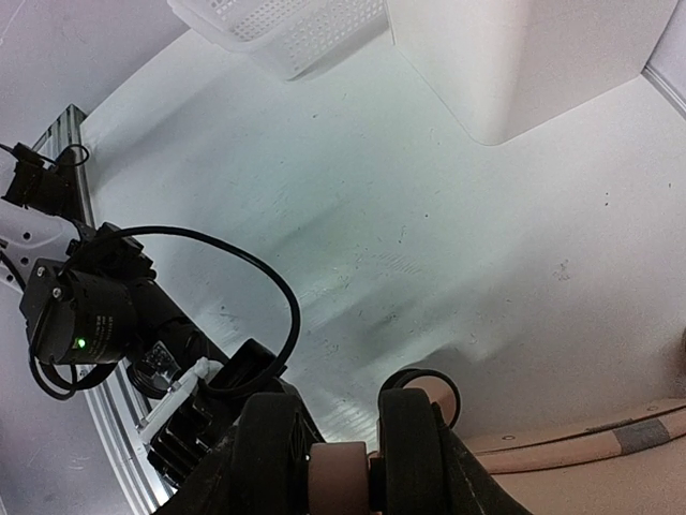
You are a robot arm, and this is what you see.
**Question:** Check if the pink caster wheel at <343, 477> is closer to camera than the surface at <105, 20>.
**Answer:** Yes

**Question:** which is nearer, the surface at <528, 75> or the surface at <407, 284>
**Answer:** The surface at <528, 75>

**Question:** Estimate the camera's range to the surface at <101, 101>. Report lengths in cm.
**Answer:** 54.6 cm

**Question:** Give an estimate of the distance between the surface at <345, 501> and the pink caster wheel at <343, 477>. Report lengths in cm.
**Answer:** 0.7 cm

